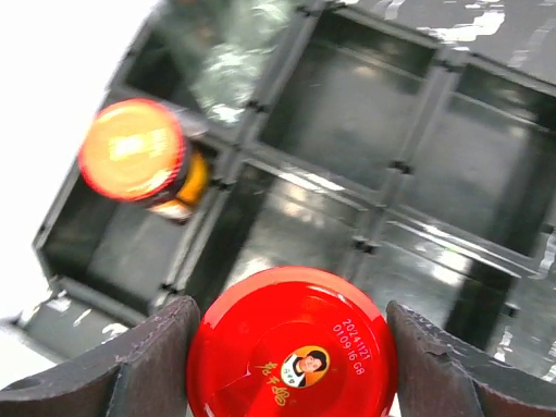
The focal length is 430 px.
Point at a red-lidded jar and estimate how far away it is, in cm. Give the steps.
Position in the image: (293, 355)
Edges: (187, 374), (395, 374)
Apparent size = 395 − 187 = 208 px
True size ≈ 6.1 cm
Distance from the camera = focal length × true size / apparent size = 430 × 6.1 / 208 = 12.6 cm
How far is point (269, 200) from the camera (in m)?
0.401
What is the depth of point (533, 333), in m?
0.376
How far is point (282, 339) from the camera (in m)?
0.125
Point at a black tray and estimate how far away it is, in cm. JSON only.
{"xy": [489, 160], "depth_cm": 39.2}
